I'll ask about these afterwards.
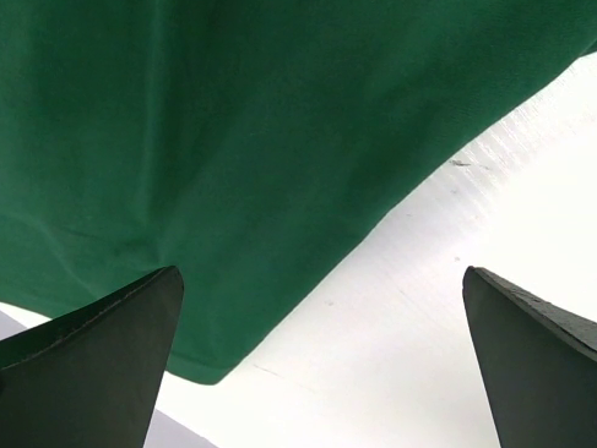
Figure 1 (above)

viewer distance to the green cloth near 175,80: 18 centimeters.
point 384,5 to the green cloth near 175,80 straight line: 8 centimeters.
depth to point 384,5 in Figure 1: 15 centimeters.
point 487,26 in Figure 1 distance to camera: 14 centimeters.
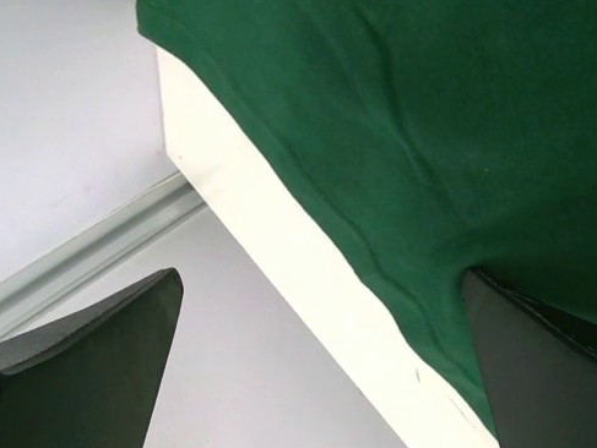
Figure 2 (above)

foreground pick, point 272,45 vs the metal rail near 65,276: Point 272,45.
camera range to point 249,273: 40 centimeters.
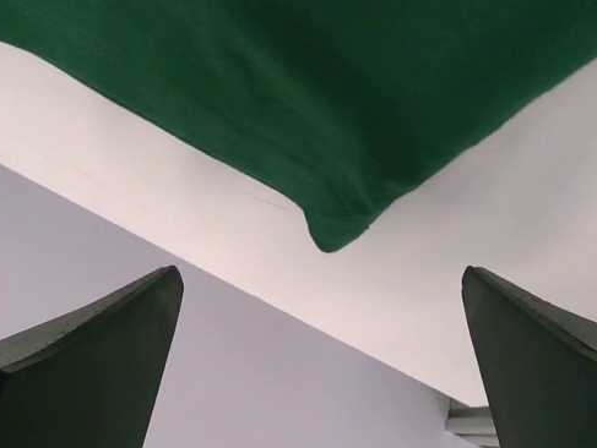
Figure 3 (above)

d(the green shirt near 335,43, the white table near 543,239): 10 centimeters.
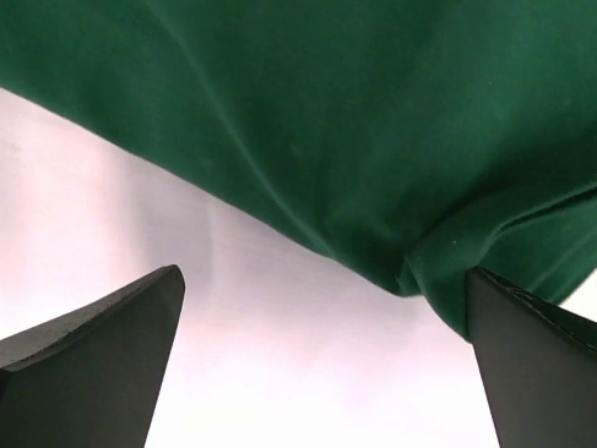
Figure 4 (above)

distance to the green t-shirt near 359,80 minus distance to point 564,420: 5 centimeters.
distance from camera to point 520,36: 12 centimeters.
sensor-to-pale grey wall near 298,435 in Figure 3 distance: 37 centimeters.
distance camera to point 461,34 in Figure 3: 11 centimeters.
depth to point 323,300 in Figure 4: 19 centimeters.
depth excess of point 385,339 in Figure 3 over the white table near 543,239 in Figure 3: 13 centimeters.
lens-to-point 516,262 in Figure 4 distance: 15 centimeters.
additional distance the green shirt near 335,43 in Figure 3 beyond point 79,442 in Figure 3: 4 centimeters.
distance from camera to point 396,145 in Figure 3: 15 centimeters.
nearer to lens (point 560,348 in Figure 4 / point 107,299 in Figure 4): Point 560,348 in Figure 4.
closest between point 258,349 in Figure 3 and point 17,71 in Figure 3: Point 17,71 in Figure 3.
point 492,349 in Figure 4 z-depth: 12 centimeters.
